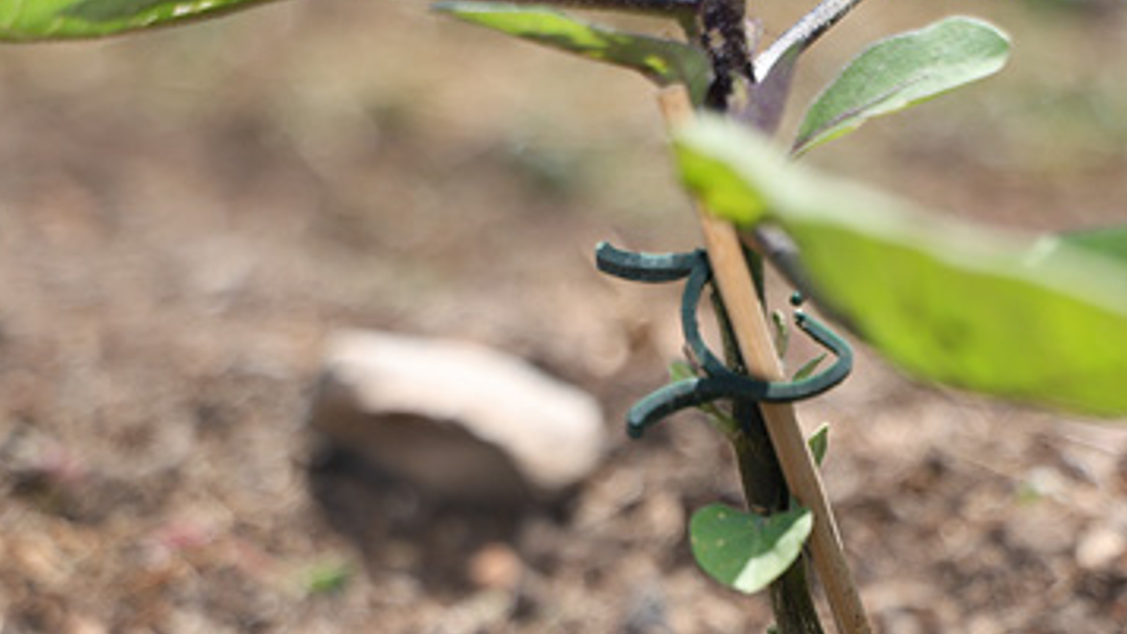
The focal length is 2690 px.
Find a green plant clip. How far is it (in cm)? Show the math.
Position in the image: (702, 354)
Opposite edges: (595, 263), (819, 395)
Span in pixels = sqrt((819 - 595)**2 + (395 - 263)**2) = 260 px
Physical span ~ 3.5 cm
Depth = focal length * physical span / span in pixels = 2690 * 3.5 / 260 = 36.2 cm
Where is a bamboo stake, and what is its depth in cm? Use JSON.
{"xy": [831, 563], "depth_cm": 35.8}
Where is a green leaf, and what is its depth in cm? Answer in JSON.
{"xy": [1062, 298], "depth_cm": 27.0}
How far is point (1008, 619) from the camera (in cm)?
48.9
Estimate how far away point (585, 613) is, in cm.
52.3
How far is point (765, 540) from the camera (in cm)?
34.5
